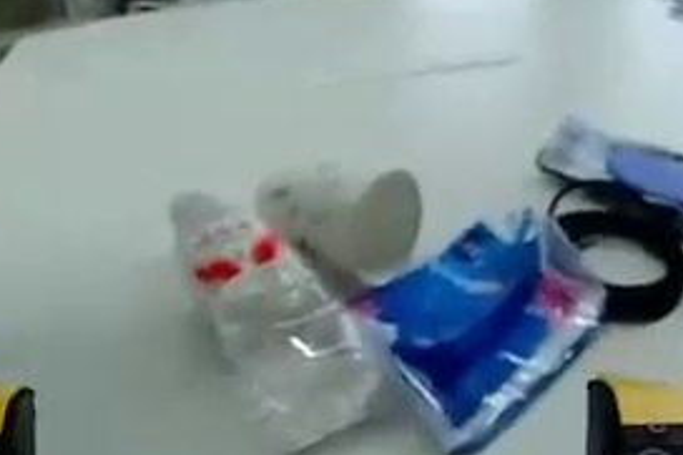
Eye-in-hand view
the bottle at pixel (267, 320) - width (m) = 0.055
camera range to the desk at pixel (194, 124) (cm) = 53.9
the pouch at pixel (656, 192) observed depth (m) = 0.343
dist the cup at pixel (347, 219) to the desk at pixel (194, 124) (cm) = 30.2
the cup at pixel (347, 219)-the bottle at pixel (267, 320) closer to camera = bottle
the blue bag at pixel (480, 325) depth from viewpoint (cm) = 24.3
